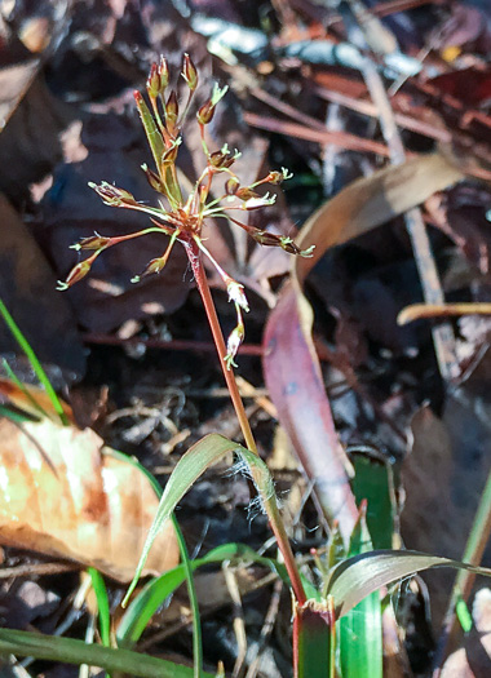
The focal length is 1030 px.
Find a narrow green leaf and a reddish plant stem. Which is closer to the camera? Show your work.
Narrow green leaf: pixel (176, 580), depth ~ 16.0 cm
Reddish plant stem: pixel (242, 415), depth ~ 13.1 cm
Compare the depths: 13.1 < 16.0
Closer: reddish plant stem
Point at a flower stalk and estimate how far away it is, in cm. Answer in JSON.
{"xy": [190, 229], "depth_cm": 12.0}
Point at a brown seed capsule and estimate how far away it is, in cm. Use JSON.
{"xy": [113, 194], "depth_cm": 12.2}
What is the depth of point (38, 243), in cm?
21.1
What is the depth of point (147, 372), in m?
0.21
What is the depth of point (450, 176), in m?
0.23
